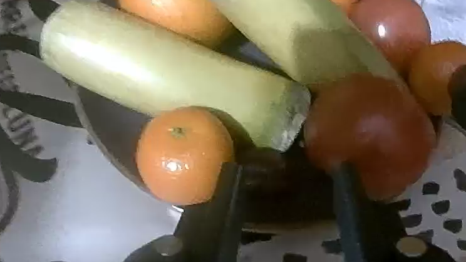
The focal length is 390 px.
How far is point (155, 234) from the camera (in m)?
0.139
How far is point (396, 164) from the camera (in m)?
0.128
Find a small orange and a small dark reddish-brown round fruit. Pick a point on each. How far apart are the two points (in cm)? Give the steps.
Small orange: pixel (185, 145), depth ≈ 11.9 cm
Small dark reddish-brown round fruit: pixel (366, 121), depth ≈ 12.9 cm
Difference across the image ≈ 6.0 cm
Depth difference = 12.9 − 11.9 = 1.0 cm
Straight-line distance = √(difference across the image² + depth difference²) = √(6.0² + 1.0²) = 6.1 cm
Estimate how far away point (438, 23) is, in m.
0.270
